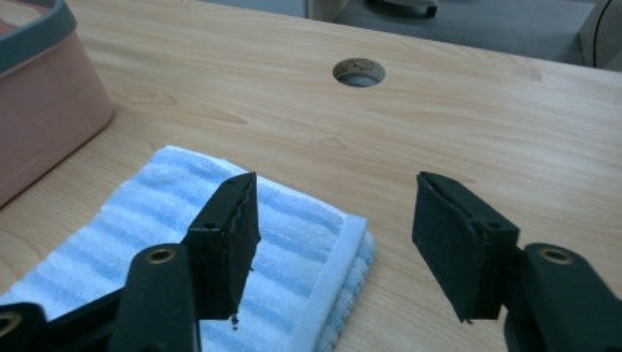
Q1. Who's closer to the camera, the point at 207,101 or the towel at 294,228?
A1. towel at 294,228

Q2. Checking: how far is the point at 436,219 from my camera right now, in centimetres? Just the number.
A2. 8.8

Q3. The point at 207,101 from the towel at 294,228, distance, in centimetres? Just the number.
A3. 16.1

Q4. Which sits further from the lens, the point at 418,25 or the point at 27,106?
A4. point at 418,25

